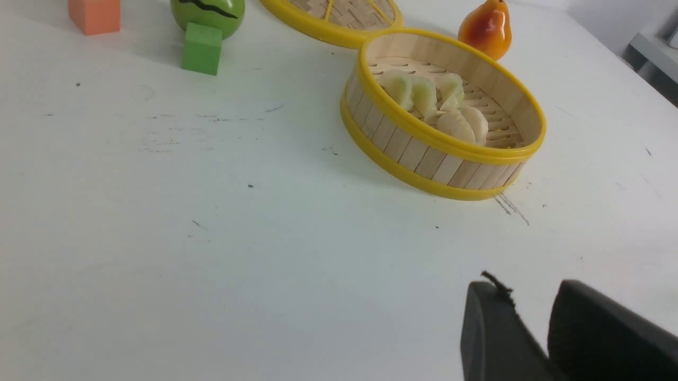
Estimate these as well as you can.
Q: Give me the range from the camera to point <470, 222>.
A: ~47.8 cm
Q: Compute the norm of the vector from point <109, 116> to point <542, 274>.
A: ~42.1 cm
Q: How far off is point <481, 66> from whoever took this picture?
A: ~60.5 cm
Q: Measure how far point <442, 363> and point <470, 222> are from each other.
A: ~16.6 cm
Q: distance from camera to point <542, 274>?
A: ~46.1 cm
Q: How much distance separates the camera from point <109, 116>?
A: ~41.5 cm
Q: How much more distant than point <552, 322> is point <293, 311>?
A: ~23.3 cm
